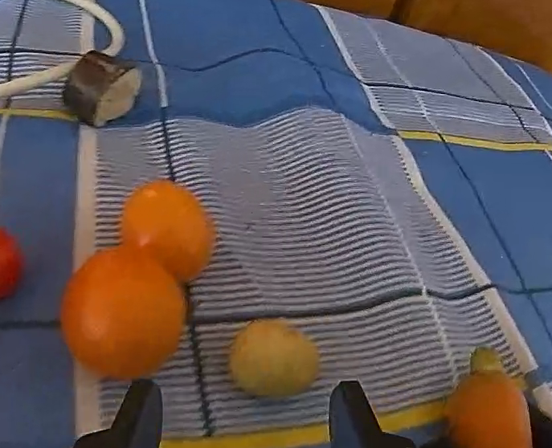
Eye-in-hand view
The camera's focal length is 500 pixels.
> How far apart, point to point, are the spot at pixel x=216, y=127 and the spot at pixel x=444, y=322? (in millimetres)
136
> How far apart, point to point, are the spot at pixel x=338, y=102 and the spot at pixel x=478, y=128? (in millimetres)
111
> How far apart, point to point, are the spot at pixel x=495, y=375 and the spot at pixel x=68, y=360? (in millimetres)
145
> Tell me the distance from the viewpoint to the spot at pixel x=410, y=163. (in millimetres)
259
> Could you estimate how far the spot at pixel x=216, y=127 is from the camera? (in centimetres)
23.3
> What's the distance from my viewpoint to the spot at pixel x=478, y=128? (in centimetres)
31.0
